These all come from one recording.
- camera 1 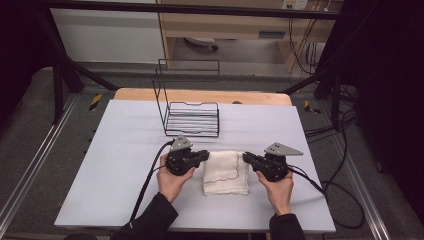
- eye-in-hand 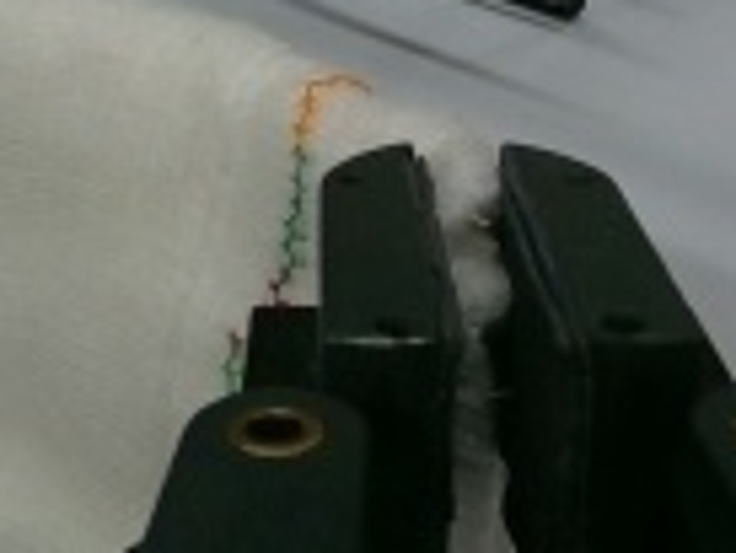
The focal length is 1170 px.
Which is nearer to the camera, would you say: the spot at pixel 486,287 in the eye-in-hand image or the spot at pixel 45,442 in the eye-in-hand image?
The spot at pixel 486,287 in the eye-in-hand image
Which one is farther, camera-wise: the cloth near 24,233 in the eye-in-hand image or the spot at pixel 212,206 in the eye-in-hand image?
The cloth near 24,233 in the eye-in-hand image
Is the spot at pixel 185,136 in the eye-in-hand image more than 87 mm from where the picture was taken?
Yes
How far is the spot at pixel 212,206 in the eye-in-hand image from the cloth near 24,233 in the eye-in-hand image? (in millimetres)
Roughly 34 mm
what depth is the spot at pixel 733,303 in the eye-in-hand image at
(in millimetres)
Roughly 218 mm
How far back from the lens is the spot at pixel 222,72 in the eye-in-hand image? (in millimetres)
Roughly 127 mm
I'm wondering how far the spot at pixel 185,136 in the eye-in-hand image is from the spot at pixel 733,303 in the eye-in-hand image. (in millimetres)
Roughly 126 mm
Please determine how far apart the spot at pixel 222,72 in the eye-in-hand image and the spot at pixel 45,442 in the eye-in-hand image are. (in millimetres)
Roughly 53 mm
